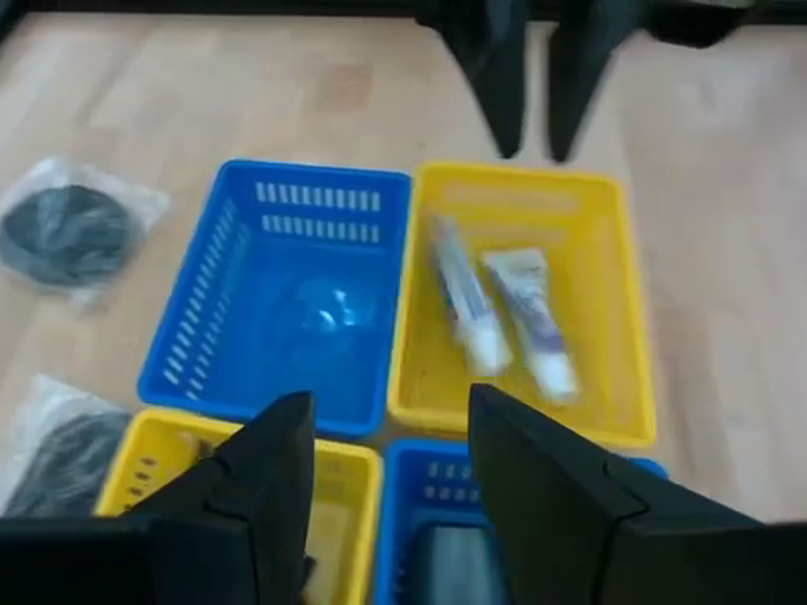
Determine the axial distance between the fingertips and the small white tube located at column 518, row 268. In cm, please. 21.1 cm
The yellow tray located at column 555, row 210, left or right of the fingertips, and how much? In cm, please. right by 11.4 cm
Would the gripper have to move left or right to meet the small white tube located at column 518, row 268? right
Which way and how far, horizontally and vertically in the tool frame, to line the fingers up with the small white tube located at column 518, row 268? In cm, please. right by 9.5 cm; down by 3.1 cm
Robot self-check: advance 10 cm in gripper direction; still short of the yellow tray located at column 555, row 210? yep
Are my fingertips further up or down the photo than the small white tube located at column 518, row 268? down
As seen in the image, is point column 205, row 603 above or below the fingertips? below
